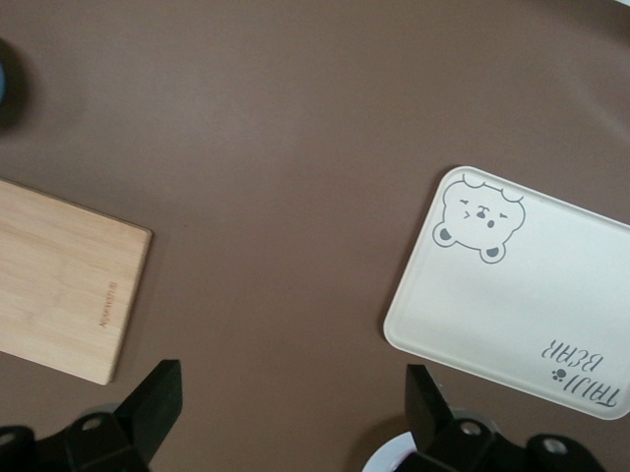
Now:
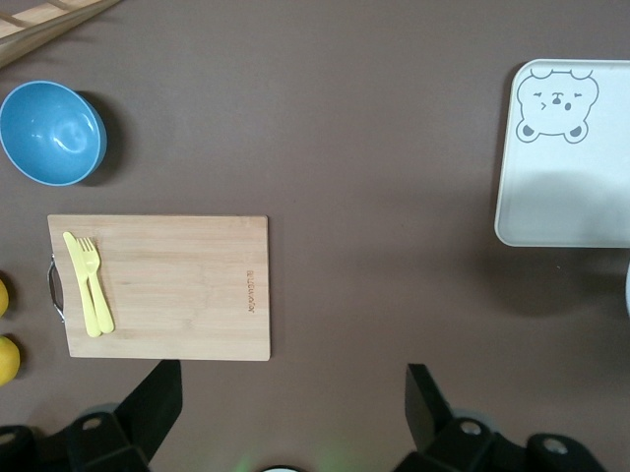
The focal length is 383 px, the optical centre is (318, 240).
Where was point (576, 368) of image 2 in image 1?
out of view
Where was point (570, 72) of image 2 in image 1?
[501, 190]
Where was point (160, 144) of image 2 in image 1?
[63, 119]
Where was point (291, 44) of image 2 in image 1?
[230, 67]
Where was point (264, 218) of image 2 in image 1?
[145, 233]
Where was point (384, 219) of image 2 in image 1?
[273, 276]
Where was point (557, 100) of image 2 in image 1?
[482, 214]
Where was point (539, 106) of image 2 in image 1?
[463, 214]
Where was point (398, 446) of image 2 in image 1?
out of view
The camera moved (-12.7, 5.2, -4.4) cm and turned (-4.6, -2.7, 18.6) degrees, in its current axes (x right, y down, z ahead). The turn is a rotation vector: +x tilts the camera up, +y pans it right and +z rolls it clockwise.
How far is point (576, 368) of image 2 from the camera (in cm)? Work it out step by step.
Same point in image 1: out of view, so can't triangulate
Estimated depth: about 63.8 cm
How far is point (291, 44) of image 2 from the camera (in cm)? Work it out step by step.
Same point in image 1: (230, 67)
Lens distortion: small
Without the rotation = (230, 67) rotated by (4.6, 2.7, -18.6) degrees = (189, 67)
Disparity in x = 189 - 291 = -102 px
Pixels from centre = 189 - 318 = -129 px
Depth = (focal length * move right - pixels from centre * move ahead) / disparity = (383 * (-12.7) - (-129) * (-4.4)) / (-102) = (-4864.1 - 567.6) / (-102) = -5431.7 / (-102) = 53.3 cm
